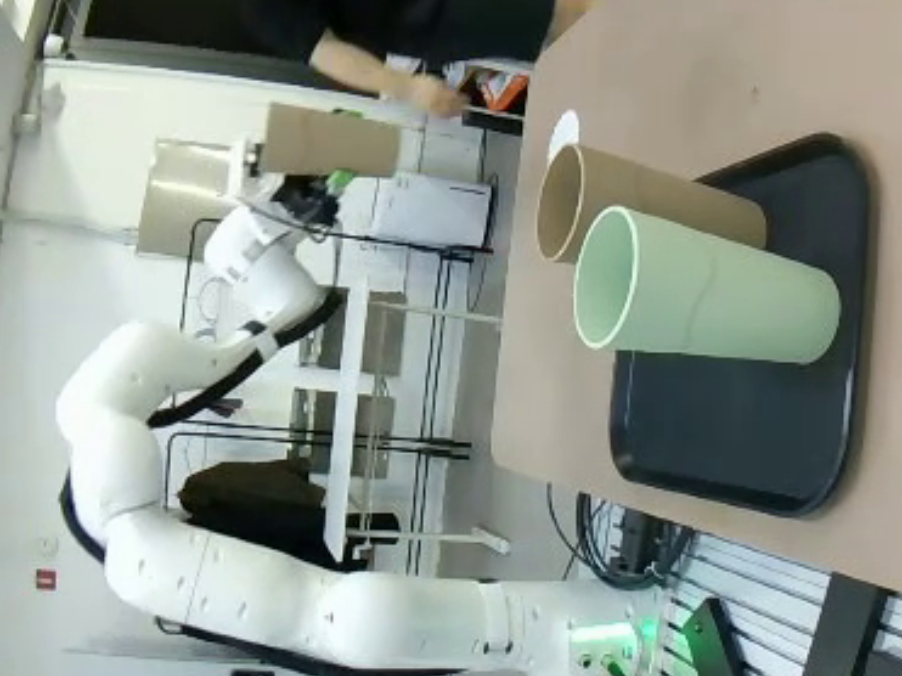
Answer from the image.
The black rounded-square tray located at (752,434) stays where it is. Does the tan cup located at (584,183) need to be moved left or right to reach it?
right
How must the black rounded-square tray located at (752,434) translate in the camera frame (left/right, up/down, forward/back) to arrive where the mint cup located at (669,288) is?
left: 8.5cm, up: 7.7cm and back: 14.6cm
Is the 3cm opening of the gripper wide enough for the mint cup located at (669,288)? Answer yes or no.
no
To get the tan cup located at (584,183) to the mint cup located at (669,288), which way does it have to go in the frame: down or up?
down
